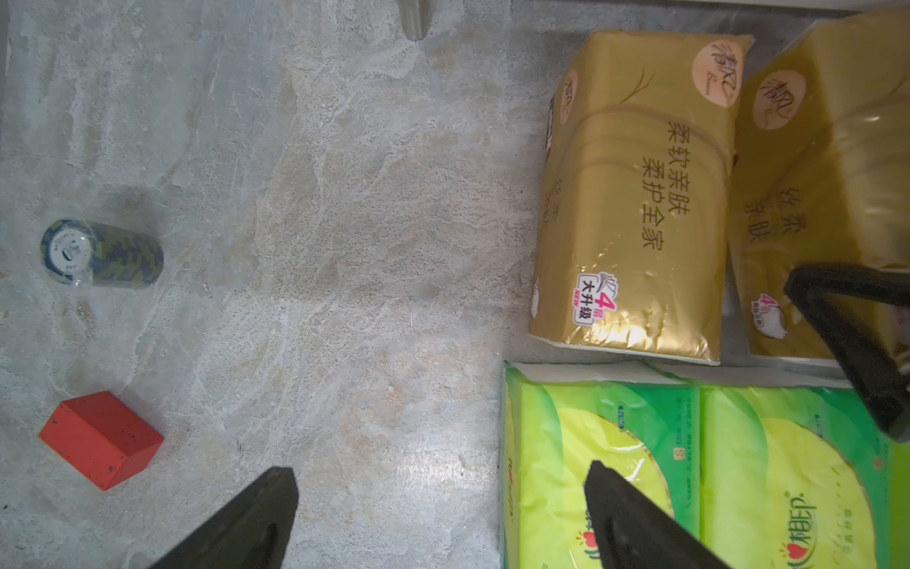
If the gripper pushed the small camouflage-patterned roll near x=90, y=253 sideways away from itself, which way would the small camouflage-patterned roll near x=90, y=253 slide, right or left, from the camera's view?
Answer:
Left
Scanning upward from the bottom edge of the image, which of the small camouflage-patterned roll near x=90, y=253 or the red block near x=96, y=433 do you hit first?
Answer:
The red block
